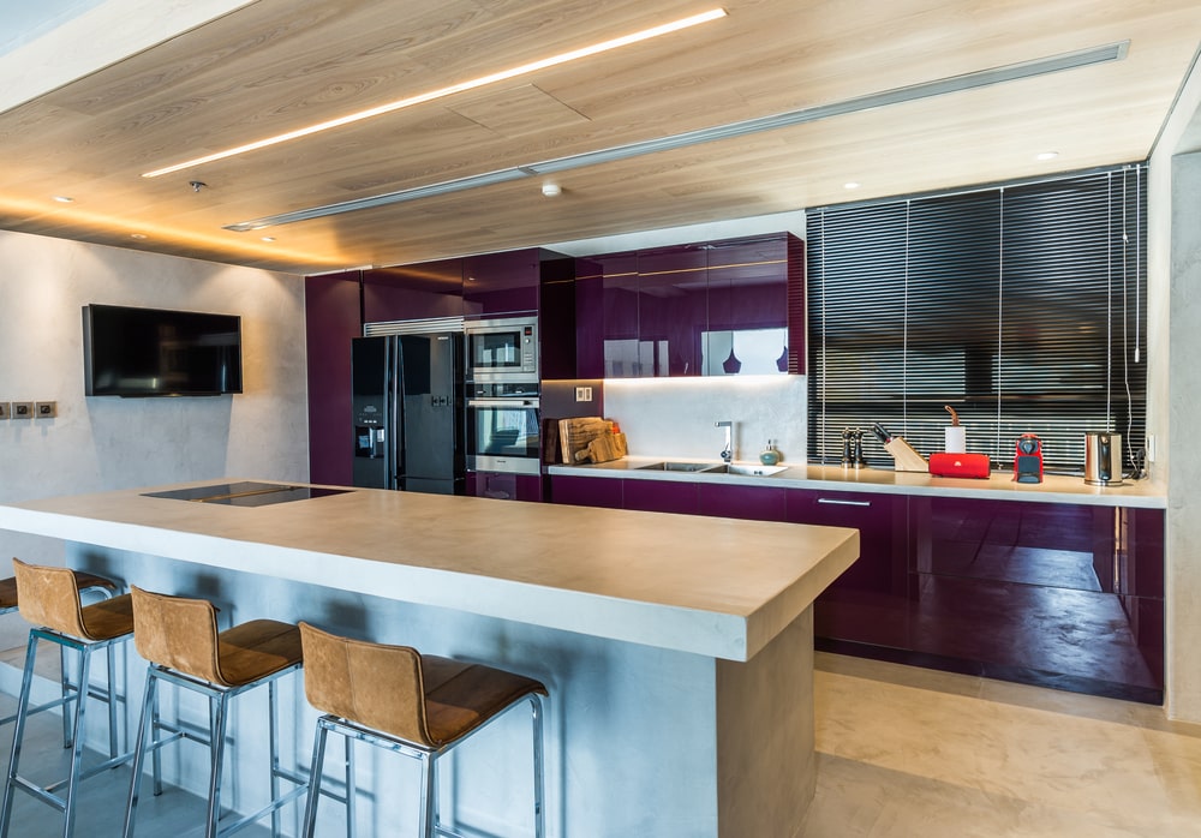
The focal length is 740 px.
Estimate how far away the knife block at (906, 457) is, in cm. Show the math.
Edge pixels: (889, 439), (926, 473)
Actual span ~ 26.6 cm
Span in the image = sqrt((926 - 889)**2 + (473 - 439)**2) = 50 px
Depth = focal length * actual span / span in the image = 740 * 26.6 / 50 = 393.7 cm
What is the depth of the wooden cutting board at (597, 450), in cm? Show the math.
Edge pixels: (574, 455), (626, 444)
Actual span ~ 35.0 cm
Span in the image = sqrt((626 - 574)**2 + (455 - 444)**2) = 53 px
Depth = focal length * actual span / span in the image = 740 * 35.0 / 53 = 488.7 cm
